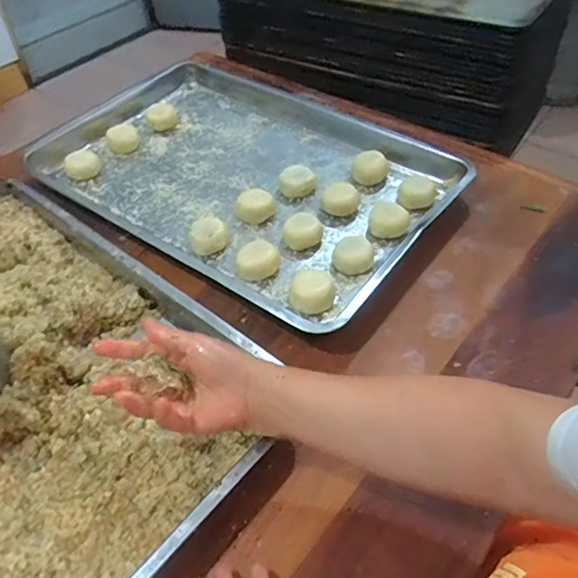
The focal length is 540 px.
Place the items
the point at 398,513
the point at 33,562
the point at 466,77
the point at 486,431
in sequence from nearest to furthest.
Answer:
the point at 486,431 < the point at 33,562 < the point at 398,513 < the point at 466,77

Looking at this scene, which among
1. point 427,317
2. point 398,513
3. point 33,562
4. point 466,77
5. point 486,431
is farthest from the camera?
point 466,77

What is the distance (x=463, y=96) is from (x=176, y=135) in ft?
1.635

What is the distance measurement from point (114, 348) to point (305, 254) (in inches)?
12.24

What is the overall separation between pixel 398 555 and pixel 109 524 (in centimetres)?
25.9

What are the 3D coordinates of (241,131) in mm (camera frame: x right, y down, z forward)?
(-83, -275, 937)

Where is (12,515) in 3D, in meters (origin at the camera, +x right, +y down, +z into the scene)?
(-0.248, 0.203, 0.481)

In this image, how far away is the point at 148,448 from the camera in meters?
0.526

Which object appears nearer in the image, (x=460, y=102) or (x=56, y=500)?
(x=56, y=500)

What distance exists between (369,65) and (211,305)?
577mm

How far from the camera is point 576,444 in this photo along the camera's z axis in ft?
1.032

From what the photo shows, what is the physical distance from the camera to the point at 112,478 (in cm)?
50.0

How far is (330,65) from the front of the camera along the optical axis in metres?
1.027

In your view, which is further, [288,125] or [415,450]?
[288,125]

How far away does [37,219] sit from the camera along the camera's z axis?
746 mm

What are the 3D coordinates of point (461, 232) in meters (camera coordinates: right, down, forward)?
(0.237, -0.077, 0.738)

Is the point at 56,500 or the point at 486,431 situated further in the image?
the point at 56,500

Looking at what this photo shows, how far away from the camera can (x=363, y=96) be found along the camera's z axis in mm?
1036

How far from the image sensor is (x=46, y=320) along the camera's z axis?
59.7cm

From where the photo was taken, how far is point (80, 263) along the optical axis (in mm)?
716

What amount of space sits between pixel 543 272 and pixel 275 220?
1.184ft

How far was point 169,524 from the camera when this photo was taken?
479mm

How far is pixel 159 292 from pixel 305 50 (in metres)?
0.637
